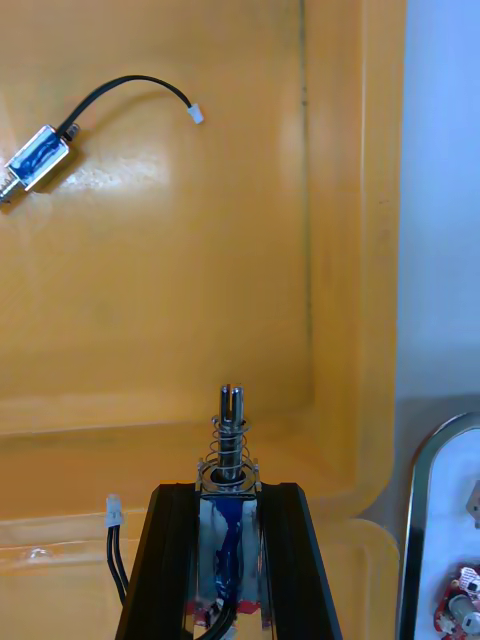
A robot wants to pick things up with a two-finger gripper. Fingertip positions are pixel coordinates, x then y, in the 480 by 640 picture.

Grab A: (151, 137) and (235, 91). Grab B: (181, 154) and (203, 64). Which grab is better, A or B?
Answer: A

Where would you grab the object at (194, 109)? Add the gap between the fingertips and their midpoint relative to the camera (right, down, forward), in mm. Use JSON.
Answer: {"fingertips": [[155, 148], [229, 71]], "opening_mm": 52, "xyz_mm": [-19, -99, 194]}

